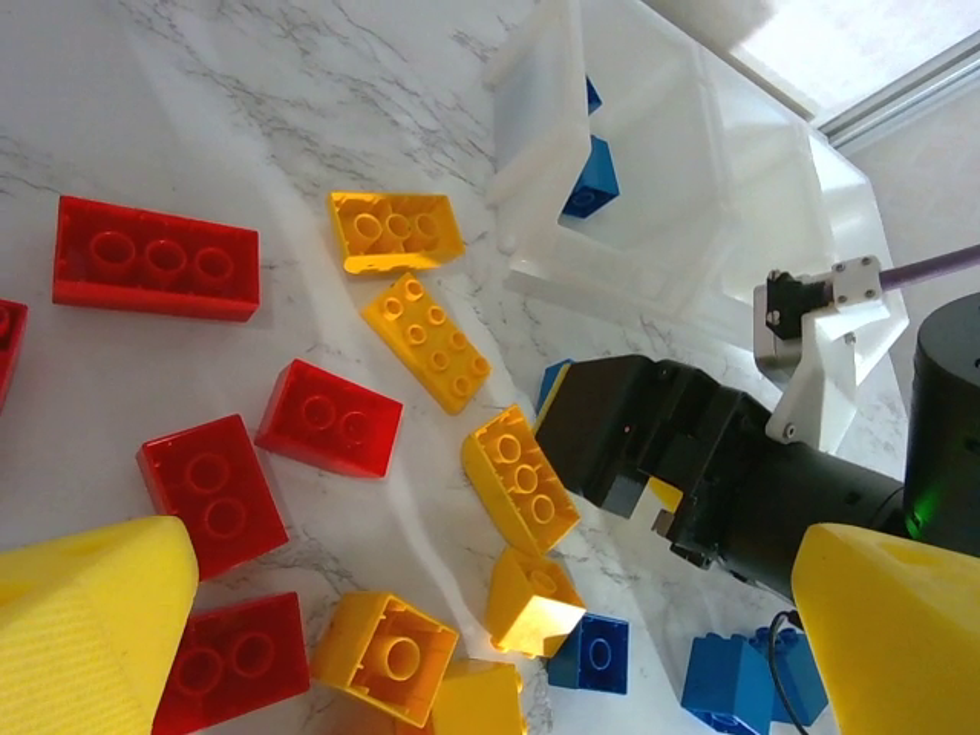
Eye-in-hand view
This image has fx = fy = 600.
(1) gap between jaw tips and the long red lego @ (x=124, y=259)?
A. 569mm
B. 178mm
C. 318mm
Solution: B
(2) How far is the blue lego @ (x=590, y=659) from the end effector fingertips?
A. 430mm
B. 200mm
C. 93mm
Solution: B
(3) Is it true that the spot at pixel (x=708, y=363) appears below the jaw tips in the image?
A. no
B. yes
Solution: A
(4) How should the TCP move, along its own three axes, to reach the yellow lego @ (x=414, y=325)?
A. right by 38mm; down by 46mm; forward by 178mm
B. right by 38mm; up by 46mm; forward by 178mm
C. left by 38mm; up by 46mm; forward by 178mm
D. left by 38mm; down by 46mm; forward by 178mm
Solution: D
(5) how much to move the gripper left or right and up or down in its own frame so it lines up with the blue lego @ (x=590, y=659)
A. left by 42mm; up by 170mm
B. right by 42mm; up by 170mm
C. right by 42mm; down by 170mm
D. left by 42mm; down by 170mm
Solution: C
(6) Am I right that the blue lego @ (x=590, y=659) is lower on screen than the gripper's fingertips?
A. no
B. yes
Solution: B
